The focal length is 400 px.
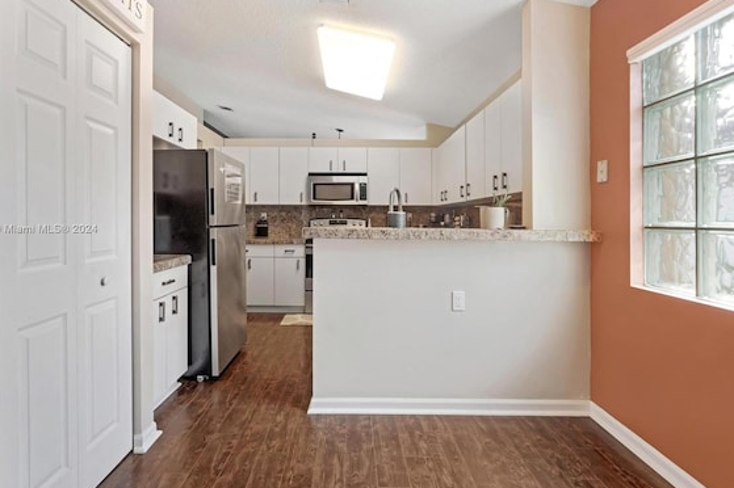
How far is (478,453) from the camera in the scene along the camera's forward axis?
1.96 m

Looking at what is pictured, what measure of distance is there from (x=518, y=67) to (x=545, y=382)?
2300 millimetres

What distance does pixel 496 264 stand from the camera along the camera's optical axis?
232 centimetres

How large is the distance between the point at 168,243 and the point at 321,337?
131 centimetres

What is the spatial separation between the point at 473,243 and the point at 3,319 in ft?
6.72

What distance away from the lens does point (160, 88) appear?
3945 millimetres

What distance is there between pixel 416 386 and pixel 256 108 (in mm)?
3753

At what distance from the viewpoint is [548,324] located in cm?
236

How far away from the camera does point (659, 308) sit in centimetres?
185

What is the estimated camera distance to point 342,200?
5.16 metres

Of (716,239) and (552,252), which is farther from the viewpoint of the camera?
(552,252)

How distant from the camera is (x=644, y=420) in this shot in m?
1.95

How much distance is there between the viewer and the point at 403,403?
2.34 m

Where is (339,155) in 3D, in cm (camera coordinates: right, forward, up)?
(-37, 520, 116)

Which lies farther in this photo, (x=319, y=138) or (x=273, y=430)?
(x=319, y=138)

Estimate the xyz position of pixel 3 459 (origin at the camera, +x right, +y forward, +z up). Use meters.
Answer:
(-1.07, 1.16, -0.64)

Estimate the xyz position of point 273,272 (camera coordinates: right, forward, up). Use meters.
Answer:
(-1.16, 4.91, -0.34)

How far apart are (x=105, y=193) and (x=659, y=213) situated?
246cm

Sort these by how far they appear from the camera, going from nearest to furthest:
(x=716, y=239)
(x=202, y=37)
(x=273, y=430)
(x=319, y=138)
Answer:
(x=716, y=239) → (x=273, y=430) → (x=202, y=37) → (x=319, y=138)

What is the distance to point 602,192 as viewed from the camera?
7.29 feet

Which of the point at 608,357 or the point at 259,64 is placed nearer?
the point at 608,357

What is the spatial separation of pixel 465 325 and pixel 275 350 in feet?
5.96

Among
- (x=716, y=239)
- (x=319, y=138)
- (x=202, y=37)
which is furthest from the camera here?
(x=319, y=138)
